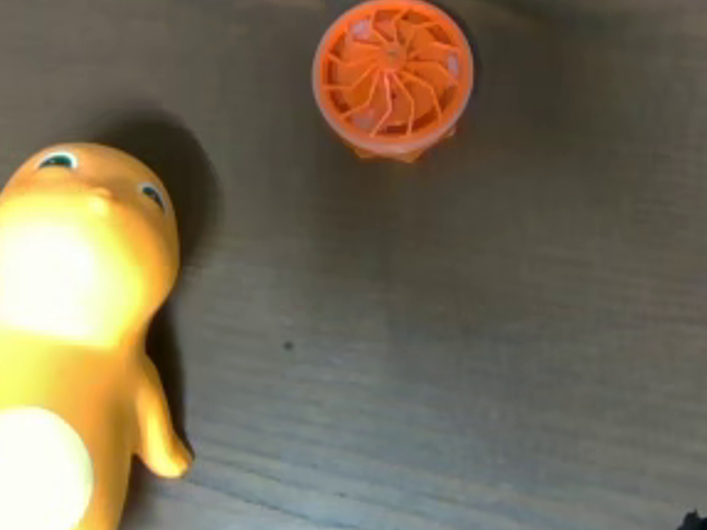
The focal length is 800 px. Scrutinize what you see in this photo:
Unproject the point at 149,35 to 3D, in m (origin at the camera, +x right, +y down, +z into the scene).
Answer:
(-0.076, -0.085, 0.293)

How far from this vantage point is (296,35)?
0.947 feet

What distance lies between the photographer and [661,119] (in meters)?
0.276

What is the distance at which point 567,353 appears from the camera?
0.881 ft

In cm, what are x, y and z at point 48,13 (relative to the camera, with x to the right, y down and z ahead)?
(-11.7, -9.6, 29.7)

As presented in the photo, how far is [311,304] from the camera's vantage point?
0.276m

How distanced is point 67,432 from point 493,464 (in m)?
0.136

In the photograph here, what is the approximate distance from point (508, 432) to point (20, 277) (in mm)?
161

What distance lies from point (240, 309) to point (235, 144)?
0.194ft

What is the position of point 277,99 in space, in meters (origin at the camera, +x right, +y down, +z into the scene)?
(-0.028, -0.059, 0.286)

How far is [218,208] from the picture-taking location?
0.282 meters

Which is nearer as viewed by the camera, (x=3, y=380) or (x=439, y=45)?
(x=3, y=380)

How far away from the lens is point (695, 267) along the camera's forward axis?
27.0cm

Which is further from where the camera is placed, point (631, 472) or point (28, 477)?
point (631, 472)

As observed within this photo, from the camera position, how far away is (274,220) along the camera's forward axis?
0.920 feet

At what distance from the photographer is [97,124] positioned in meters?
0.289

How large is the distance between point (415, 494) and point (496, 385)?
0.147 ft

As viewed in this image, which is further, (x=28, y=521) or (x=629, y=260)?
(x=629, y=260)

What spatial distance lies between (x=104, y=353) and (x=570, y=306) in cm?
15.0

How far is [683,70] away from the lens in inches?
10.95

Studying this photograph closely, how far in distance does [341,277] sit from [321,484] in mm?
70
